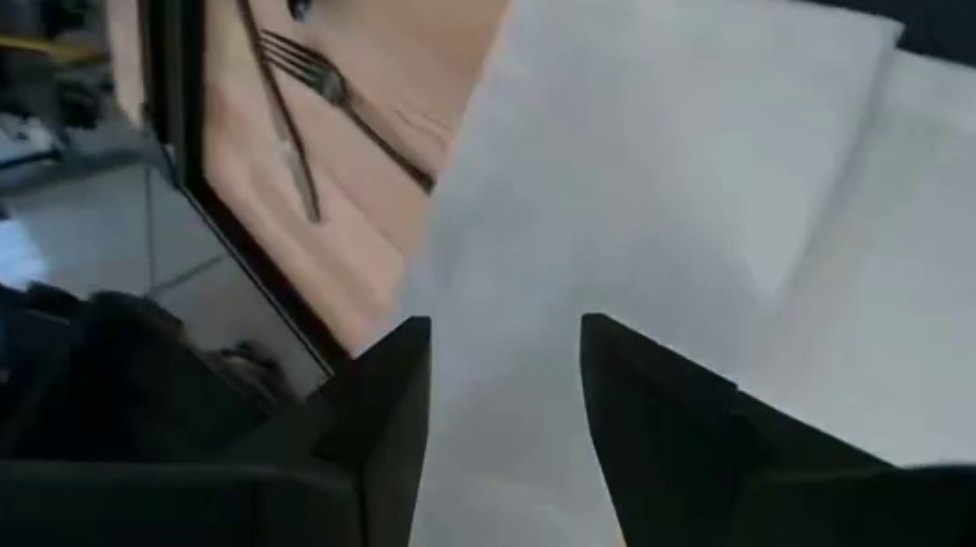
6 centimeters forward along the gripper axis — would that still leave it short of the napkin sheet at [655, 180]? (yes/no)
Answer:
yes
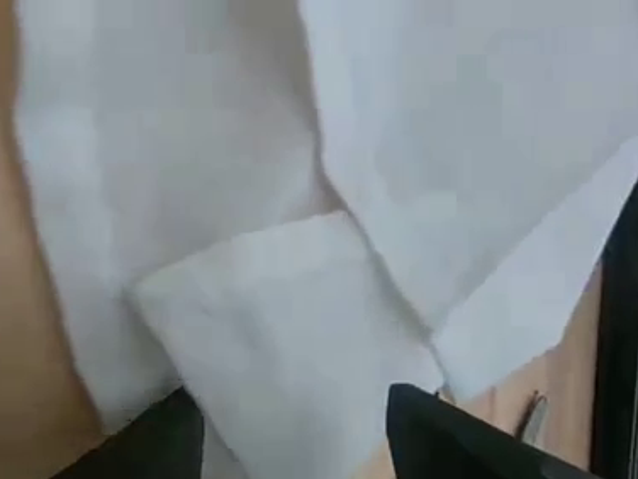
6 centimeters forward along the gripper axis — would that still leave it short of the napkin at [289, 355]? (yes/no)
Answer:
no
